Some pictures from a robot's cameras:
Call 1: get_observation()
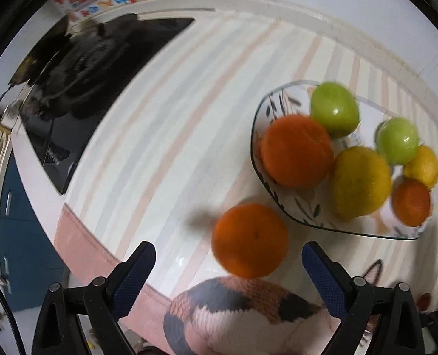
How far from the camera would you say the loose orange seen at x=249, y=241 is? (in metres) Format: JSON {"result_m": 0.120}
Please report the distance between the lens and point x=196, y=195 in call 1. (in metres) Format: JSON {"result_m": 0.181}
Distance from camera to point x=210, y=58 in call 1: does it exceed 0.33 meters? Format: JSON {"result": false}
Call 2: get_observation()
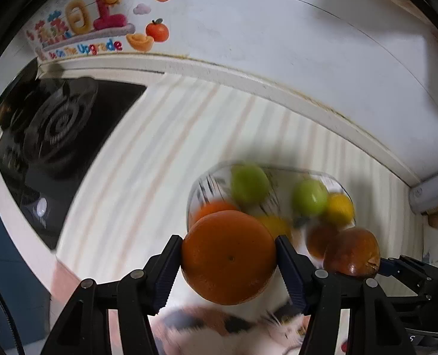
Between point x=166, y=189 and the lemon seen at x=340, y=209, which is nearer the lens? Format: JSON {"result": "lemon seen at x=340, y=209"}
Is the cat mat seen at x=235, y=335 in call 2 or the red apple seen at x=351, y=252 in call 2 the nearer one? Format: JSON {"result": "red apple"}
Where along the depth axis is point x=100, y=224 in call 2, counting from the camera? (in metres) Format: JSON {"result_m": 0.248}
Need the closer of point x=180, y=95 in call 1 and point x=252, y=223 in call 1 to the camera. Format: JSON {"result": "point x=252, y=223 in call 1"}
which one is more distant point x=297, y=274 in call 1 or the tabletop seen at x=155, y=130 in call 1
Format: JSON {"result": "tabletop seen at x=155, y=130 in call 1"}
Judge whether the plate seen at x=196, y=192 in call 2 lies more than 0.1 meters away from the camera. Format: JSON {"result": true}
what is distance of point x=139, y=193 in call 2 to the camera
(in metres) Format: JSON {"result_m": 0.271}
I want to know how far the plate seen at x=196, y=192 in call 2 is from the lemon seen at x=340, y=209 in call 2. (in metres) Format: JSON {"result_m": 0.208}
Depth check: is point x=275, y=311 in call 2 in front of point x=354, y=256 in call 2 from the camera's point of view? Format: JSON {"result": false}
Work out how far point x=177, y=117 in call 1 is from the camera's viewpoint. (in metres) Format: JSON {"result_m": 0.205}
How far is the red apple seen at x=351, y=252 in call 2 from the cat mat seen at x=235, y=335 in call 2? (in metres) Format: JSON {"result_m": 0.209}
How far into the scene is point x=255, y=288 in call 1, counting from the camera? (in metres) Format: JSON {"result_m": 0.153}
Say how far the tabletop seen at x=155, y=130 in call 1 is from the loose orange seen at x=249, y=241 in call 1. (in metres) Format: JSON {"result_m": 0.163}
